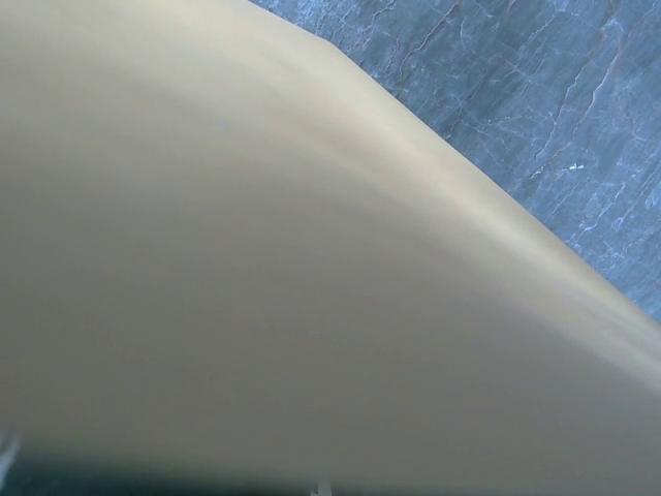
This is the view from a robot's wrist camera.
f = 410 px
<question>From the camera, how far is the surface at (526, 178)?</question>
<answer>12.3 inches</answer>
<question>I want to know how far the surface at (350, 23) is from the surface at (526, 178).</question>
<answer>7.0 inches</answer>
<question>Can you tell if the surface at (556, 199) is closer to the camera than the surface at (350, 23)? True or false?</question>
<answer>false</answer>
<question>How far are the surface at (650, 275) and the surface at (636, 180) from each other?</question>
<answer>4.3 inches</answer>
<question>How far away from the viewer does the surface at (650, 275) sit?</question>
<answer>15.1 inches</answer>
